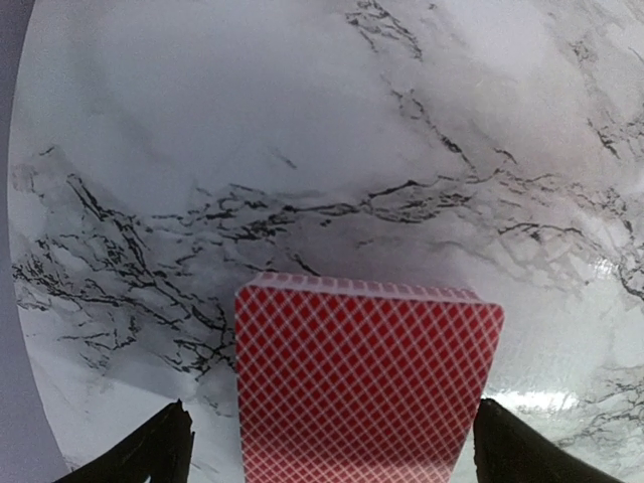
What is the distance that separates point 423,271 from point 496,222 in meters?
0.025

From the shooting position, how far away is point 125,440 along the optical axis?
6.8 centimetres

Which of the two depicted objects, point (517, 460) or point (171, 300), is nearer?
point (517, 460)

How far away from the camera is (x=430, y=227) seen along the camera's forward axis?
0.086 meters

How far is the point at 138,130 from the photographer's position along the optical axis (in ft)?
0.276

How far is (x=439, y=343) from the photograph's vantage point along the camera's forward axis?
0.245 feet

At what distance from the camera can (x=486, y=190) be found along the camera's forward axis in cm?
8.3

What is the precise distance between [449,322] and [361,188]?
39 mm

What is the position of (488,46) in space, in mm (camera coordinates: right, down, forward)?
(44, -55, 75)

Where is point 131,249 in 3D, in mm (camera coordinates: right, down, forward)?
(-60, 0, 92)

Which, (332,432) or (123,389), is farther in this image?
(123,389)

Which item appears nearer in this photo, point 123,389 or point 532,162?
point 532,162

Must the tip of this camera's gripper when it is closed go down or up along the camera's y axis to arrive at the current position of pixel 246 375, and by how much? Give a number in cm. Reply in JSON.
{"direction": "up", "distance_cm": 2.2}

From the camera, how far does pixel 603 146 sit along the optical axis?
0.078 meters

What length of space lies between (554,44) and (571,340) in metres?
0.094

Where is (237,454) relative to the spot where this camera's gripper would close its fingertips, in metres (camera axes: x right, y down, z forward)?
(-0.033, 0.020, 0.010)

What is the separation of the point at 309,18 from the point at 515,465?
0.423 feet

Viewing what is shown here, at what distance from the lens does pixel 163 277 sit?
93mm

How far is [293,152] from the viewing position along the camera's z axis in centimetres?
8.4

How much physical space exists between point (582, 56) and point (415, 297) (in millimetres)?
91

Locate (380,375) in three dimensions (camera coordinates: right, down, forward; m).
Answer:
(0.013, 0.030, 0.077)

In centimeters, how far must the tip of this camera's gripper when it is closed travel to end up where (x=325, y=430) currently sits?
1.4

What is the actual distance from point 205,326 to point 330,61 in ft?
0.269

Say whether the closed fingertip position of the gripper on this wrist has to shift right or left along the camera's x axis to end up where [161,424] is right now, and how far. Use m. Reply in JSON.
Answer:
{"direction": "left", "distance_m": 0.047}

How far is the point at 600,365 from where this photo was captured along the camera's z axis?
0.305 ft
